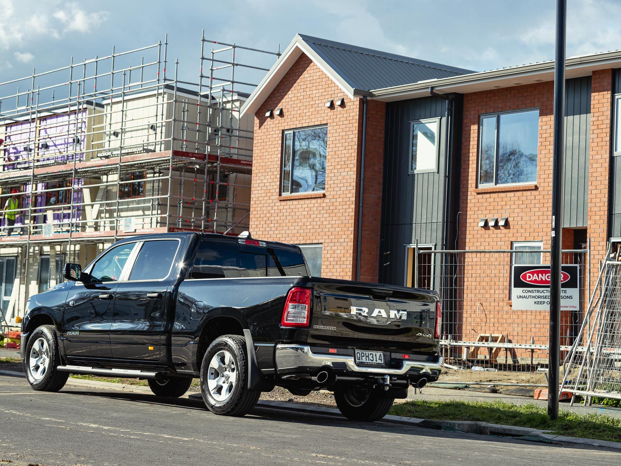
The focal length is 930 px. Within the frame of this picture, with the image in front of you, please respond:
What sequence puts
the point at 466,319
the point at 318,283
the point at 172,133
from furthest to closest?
the point at 172,133 > the point at 466,319 > the point at 318,283

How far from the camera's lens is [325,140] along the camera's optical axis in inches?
893

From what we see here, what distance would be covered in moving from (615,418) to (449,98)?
11.2 meters

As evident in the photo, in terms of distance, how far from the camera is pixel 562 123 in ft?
35.4

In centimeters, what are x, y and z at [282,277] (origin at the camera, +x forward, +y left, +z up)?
(943, 28, -45)

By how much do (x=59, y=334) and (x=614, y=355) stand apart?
7425mm

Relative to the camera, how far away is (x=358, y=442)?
8465mm

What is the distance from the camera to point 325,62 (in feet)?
73.9

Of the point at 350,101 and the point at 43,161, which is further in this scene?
the point at 43,161

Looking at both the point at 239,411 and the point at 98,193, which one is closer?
the point at 239,411

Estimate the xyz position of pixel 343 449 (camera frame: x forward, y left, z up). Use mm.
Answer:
(7869, -283, -1825)

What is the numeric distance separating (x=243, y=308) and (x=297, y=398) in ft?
11.5

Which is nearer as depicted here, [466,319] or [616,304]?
[616,304]

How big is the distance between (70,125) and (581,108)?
18.7 metres

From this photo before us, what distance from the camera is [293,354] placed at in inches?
361

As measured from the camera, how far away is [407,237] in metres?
21.6

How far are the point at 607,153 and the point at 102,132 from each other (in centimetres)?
1729

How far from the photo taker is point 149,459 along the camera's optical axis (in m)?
6.86

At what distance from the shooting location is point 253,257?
37.0 feet

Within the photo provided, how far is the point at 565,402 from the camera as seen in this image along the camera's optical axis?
13.0m

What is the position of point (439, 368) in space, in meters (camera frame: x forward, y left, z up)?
(10.10, -1.40, -1.47)

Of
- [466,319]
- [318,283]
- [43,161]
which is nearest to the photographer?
[318,283]

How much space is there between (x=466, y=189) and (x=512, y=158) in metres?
1.29
